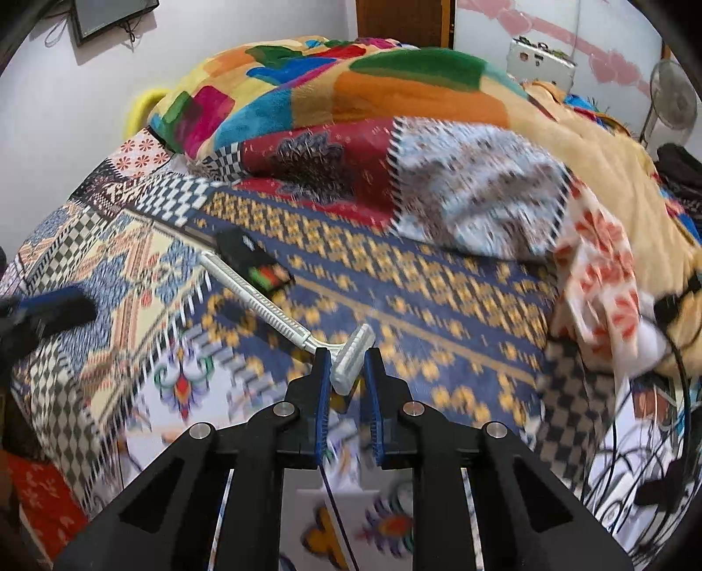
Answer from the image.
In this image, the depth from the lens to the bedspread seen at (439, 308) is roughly 15.0cm.
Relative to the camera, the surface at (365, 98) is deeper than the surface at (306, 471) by 11.7cm.
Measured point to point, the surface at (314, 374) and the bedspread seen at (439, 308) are 8.8cm apart.
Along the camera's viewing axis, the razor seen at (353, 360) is 12.7cm out.
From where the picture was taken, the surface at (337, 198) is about 28.1cm away.
